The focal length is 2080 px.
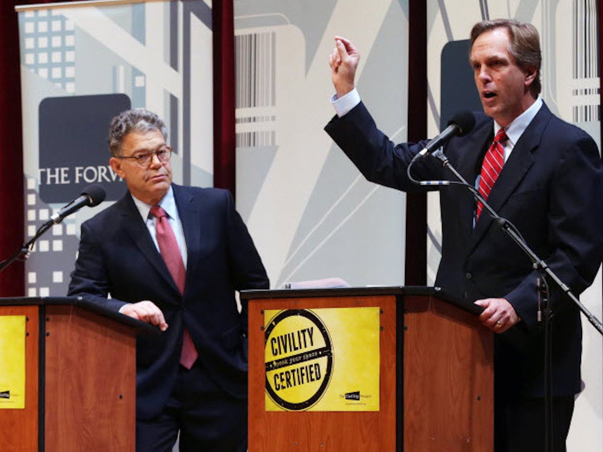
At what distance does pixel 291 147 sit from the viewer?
9.71 m

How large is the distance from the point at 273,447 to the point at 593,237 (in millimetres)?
1188

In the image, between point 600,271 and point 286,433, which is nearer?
point 286,433

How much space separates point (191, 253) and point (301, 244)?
198cm

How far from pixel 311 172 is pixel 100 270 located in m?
2.07

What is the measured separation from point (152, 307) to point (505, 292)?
1336mm

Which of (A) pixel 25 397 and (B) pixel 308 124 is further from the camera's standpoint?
(B) pixel 308 124

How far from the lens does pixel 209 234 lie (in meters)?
7.79

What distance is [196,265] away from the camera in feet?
25.1

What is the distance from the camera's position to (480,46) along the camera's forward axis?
6.55 meters

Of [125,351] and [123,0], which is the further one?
[123,0]

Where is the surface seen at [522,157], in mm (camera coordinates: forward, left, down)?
(6364, -677, -210)

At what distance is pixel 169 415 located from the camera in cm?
749

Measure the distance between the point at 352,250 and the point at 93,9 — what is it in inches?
78.5

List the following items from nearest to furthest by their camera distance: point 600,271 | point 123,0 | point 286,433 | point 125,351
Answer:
point 286,433 → point 125,351 → point 600,271 → point 123,0

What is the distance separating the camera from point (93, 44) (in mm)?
10373

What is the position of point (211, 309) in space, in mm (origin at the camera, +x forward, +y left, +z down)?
(7698, 335, 309)

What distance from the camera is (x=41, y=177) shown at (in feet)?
34.2

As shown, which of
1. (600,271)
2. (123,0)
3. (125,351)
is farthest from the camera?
(123,0)

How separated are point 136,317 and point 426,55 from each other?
3.15m

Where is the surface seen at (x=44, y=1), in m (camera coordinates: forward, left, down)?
(10.98, 1.36, -1.19)

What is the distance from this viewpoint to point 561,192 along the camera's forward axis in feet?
20.3

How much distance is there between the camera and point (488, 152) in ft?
21.6
